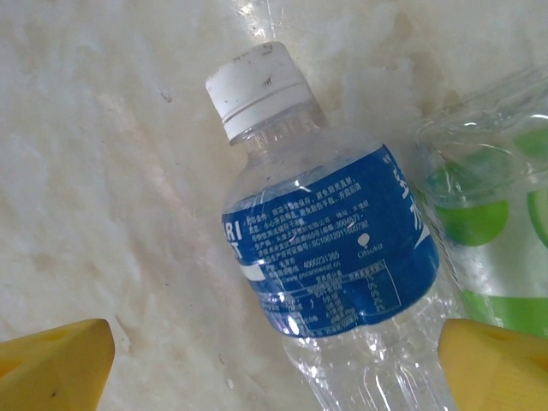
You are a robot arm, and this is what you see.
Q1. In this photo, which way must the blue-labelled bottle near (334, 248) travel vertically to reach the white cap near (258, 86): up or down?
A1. up

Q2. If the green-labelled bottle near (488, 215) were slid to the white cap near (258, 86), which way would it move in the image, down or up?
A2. up

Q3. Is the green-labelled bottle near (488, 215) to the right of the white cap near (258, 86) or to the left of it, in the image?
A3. right

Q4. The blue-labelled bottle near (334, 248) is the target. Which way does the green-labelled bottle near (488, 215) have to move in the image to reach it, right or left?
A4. left

